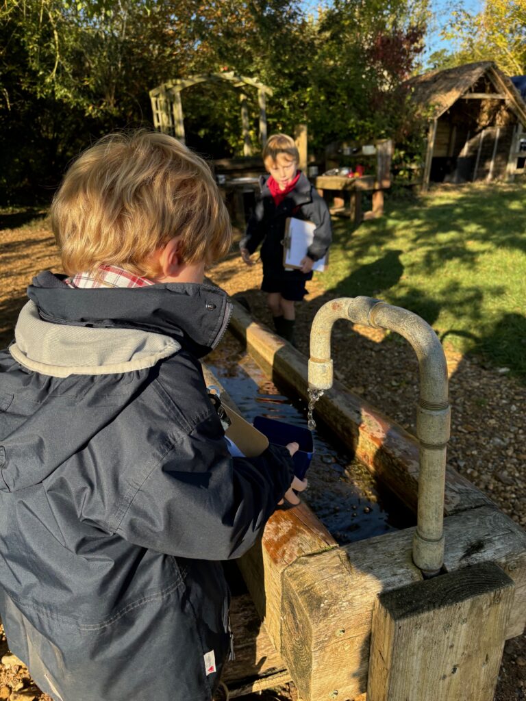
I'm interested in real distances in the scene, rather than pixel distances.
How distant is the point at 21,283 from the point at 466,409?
19.6 ft

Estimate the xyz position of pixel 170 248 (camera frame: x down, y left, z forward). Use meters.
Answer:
(-0.26, 0.23, 1.23)

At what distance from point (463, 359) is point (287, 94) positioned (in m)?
9.55

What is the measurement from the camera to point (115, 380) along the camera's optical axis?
1.03 meters

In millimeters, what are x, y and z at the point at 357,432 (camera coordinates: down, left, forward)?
(425, -489, 2549)

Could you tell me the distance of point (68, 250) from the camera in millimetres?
1219

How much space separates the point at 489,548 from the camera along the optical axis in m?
1.53

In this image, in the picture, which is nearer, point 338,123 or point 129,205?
point 129,205

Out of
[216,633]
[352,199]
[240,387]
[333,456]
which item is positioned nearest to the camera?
[216,633]

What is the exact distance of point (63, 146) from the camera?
14.2 meters

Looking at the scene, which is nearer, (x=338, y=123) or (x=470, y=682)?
(x=470, y=682)

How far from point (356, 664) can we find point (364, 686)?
4.7 inches

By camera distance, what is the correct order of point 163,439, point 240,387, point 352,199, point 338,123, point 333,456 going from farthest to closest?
point 338,123, point 352,199, point 240,387, point 333,456, point 163,439

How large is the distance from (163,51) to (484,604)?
1451 cm

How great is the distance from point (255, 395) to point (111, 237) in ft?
7.69

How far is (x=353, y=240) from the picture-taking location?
8438mm

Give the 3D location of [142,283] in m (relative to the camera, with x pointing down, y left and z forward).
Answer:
(-0.17, 0.30, 1.21)

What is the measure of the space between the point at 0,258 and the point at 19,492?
27.7ft

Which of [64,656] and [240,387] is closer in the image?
[64,656]

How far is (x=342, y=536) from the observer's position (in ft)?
7.54

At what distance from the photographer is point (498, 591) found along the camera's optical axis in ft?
4.36

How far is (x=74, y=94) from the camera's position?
11211 mm

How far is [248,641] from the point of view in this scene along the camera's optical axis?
1.85 meters
